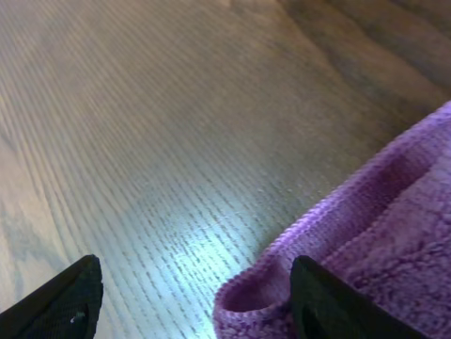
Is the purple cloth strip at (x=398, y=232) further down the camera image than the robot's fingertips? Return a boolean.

false

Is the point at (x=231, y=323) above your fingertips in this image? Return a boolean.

false

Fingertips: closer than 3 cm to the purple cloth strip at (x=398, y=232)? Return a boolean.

false

